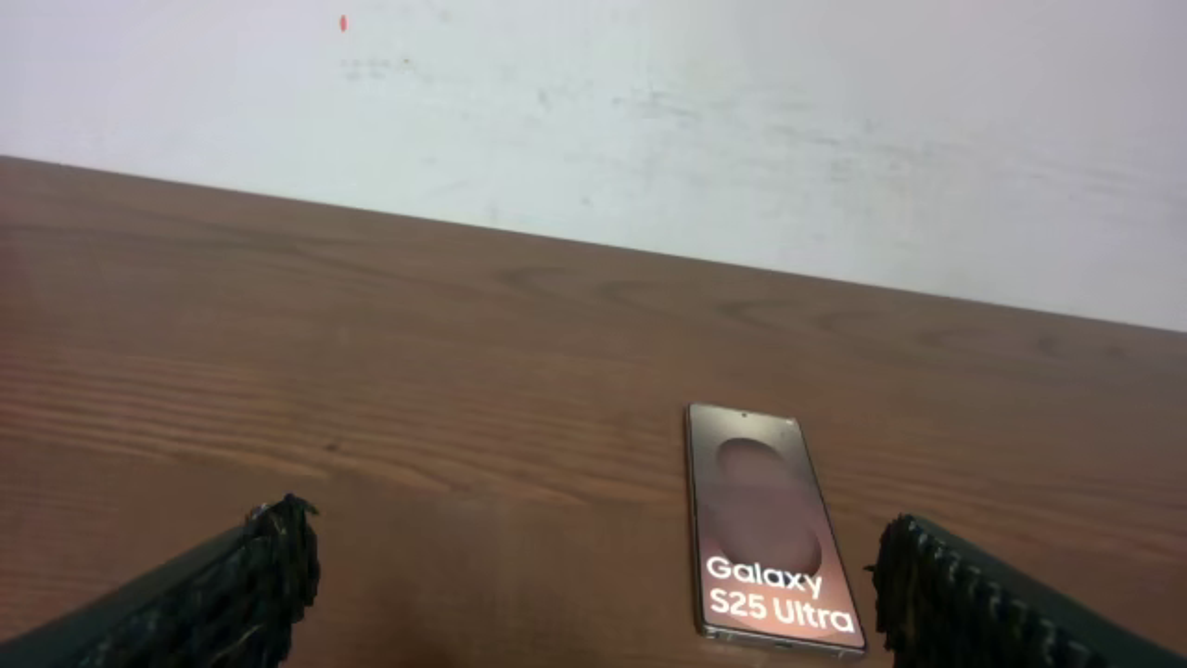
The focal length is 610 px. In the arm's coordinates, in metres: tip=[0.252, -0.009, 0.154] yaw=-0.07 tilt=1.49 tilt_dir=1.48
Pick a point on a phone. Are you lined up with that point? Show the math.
Phone: at (772, 583)
Spot straight below the gripper: below the picture
Gap right in the picture: about 0.115 m
Gap up in the picture: about 0.124 m
Picture right, in the arm's axes = (cos(yaw), sin(yaw)) = (cos(-0.07), sin(-0.07)) = (0.998, -0.070)
Picture up, in the arm's axes = (-sin(yaw), cos(yaw)) = (0.070, 0.998)
Move = gap right * picture right + gap up * picture up = 0.115 * (0.998, -0.070) + 0.124 * (0.070, 0.998) = (0.123, 0.116) m
Target = tip + move = (0.252, -0.009) + (0.123, 0.116) = (0.375, 0.107) m
Length of the move = sqrt(0.123^2 + 0.116^2) = 0.169 m
Lined up (within 0.02 m)? 0.169 >= 0.02, so no
